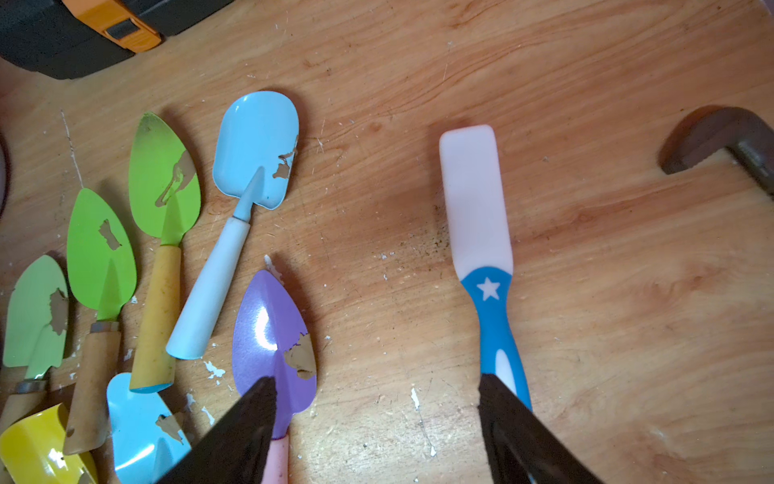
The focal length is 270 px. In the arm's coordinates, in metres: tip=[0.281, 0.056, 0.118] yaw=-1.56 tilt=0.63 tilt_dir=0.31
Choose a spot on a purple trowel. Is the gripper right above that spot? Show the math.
Purple trowel: pixel (272, 341)
Spot straight below the gripper: (409, 331)
Gap right in the picture: about -0.105 m
Gap up in the picture: about -0.012 m
Picture right, in the arm's axes = (cos(yaw), sin(yaw)) = (cos(-1.56), sin(-1.56)) = (0.011, -1.000)
Picture up, in the arm's axes = (-sin(yaw), cos(yaw)) = (1.000, 0.011)
Move = gap right * picture right + gap up * picture up = -0.105 * (0.011, -1.000) + (-0.012) * (1.000, 0.011) = (-0.013, 0.105) m
Target = tip + move = (0.281, 0.056) + (-0.013, 0.105) = (0.268, 0.161) m
Distance to move = sqrt((-0.013)^2 + 0.105^2) = 0.106 m
Lined up (within 0.02 m)? 0.106 >= 0.02, so no
